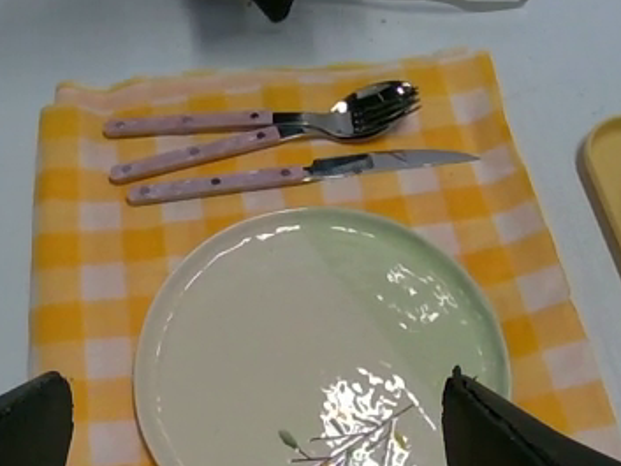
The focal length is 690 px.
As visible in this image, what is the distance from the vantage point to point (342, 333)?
398 mm

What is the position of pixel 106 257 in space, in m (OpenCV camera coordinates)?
(-0.125, 0.016, 0.419)

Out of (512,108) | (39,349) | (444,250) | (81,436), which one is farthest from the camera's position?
(512,108)

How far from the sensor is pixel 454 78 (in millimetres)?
508

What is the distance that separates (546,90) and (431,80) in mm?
84

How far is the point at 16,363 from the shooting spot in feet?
1.274

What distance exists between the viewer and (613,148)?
487 millimetres

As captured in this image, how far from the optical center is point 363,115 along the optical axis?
47.7 cm

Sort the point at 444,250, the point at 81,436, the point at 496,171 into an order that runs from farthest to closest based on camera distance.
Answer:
the point at 496,171 → the point at 444,250 → the point at 81,436

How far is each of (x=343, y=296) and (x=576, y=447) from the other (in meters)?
0.312

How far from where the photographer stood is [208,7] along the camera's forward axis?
55.4 centimetres

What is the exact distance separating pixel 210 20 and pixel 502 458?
494 millimetres

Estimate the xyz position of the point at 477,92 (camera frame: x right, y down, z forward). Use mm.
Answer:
(117, -97, 501)

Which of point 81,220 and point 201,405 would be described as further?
point 81,220

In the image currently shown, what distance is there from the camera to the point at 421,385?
1.254ft

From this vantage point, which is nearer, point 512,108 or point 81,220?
point 81,220

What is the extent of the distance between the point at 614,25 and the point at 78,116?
40.7 centimetres

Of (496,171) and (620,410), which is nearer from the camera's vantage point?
(620,410)

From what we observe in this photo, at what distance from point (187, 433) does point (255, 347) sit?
63 millimetres

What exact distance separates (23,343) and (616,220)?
376mm

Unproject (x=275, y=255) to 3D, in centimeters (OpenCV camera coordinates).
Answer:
(-2.2, 1.5, 42.4)

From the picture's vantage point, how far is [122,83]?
503 mm

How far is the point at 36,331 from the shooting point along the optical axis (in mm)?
389
